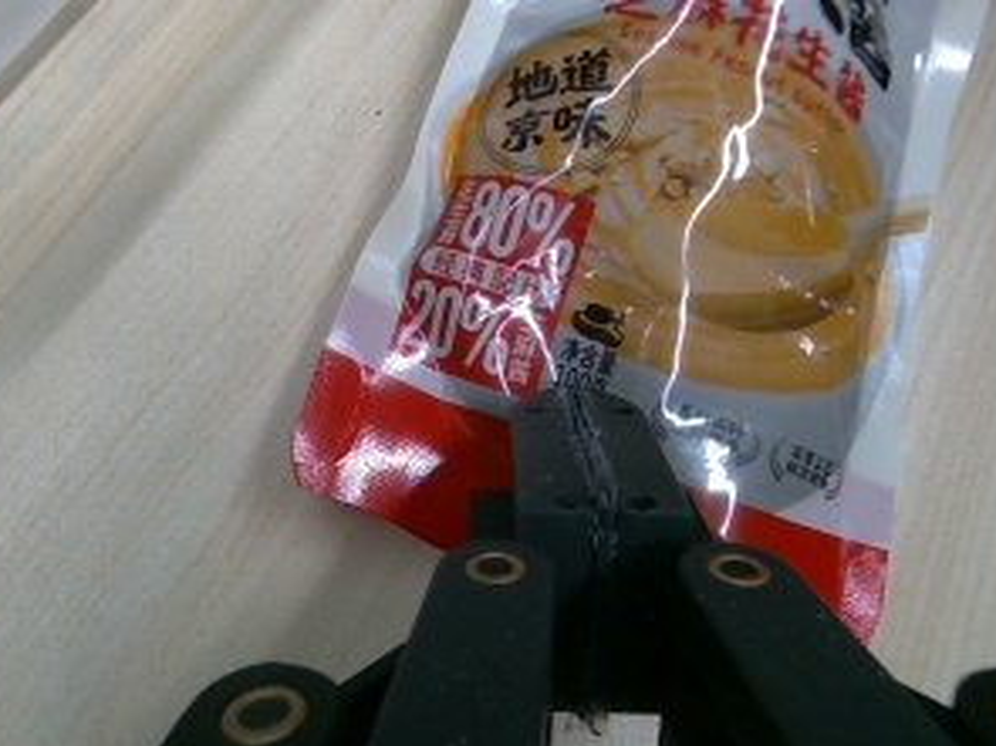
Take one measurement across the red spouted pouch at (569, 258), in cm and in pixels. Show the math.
True size: about 8.7 cm
Edges: (379, 226), (904, 316)
Apparent size = sqrt((904 - 379)^2 + (316 - 226)^2) = 533 px
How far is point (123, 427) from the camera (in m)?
0.104
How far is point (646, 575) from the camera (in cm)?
7.5
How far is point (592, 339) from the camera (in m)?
0.103
